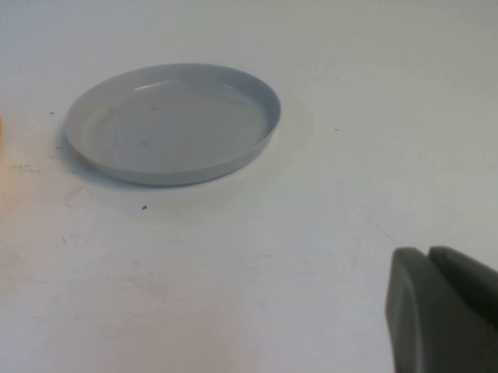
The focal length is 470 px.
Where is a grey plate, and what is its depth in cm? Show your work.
Pixel: (172, 125)
Opposite edges: (64, 125), (277, 125)
Size in pixels = 277 − 64 = 213 px
True size ≈ 18.1 cm
Distance = focal length × true size / size in pixels = 470 × 18.1 / 213 = 39.9 cm
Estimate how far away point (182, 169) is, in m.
0.344
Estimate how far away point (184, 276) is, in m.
0.291
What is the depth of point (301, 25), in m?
0.607
